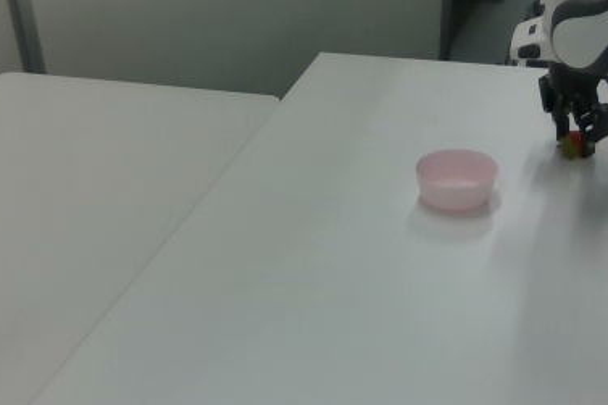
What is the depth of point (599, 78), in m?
1.419
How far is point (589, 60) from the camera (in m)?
1.232
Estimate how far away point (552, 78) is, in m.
1.429
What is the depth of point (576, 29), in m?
1.217
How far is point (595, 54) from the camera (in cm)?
122.1
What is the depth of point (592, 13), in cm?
119.7
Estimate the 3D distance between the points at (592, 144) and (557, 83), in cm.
12.3
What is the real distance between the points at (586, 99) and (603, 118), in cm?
3.8
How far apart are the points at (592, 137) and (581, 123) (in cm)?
2.7
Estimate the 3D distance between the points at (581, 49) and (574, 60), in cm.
2.0
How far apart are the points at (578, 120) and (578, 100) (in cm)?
3.0
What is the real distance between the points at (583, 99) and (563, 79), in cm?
4.7
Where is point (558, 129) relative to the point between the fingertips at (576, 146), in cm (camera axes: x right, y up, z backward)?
-2.7, 2.6, -0.3
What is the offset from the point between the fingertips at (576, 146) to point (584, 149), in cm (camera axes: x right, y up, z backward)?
0.0, -1.2, 3.8
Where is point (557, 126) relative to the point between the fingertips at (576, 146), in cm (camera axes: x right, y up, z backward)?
-3.0, 3.0, 0.1
